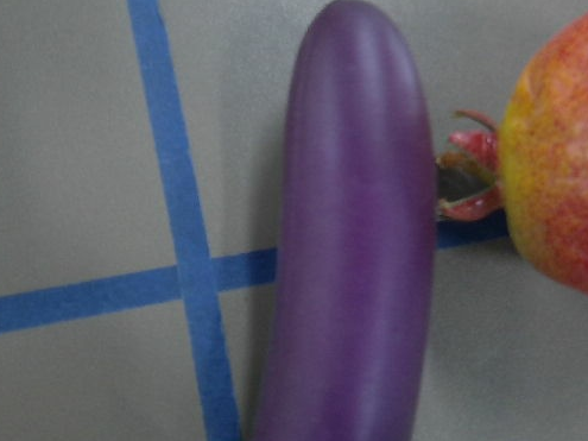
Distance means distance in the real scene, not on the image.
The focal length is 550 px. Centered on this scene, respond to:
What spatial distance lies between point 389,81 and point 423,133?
1.6 centimetres

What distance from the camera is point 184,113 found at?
0.545 ft

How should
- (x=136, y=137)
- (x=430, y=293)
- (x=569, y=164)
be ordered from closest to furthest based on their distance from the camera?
(x=569, y=164) < (x=430, y=293) < (x=136, y=137)

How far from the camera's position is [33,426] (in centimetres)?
14.7

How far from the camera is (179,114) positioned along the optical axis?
0.17 metres

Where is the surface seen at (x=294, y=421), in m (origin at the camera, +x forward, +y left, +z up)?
(0.128, 0.000, -0.047)

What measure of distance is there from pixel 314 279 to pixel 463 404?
70mm

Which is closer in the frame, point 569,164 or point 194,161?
point 569,164

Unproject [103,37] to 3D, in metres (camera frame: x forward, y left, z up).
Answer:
(0.166, 0.058, 0.056)

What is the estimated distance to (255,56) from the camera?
17.2cm

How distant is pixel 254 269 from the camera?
0.16 metres

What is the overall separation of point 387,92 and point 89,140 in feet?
0.28

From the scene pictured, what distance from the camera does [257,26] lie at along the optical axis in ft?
0.57

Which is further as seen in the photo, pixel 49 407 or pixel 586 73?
pixel 49 407

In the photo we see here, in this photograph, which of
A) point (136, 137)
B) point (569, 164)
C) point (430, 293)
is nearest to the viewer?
point (569, 164)

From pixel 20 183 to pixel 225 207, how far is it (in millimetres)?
59

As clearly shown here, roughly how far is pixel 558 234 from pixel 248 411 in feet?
0.31

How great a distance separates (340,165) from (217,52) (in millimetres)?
63

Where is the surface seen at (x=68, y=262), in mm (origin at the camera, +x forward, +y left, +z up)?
(155, 65, -12)

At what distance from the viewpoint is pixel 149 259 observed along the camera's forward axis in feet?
0.52

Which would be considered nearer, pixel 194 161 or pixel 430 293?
pixel 430 293

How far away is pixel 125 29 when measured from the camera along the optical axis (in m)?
0.17

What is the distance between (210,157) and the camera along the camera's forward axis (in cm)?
16.5
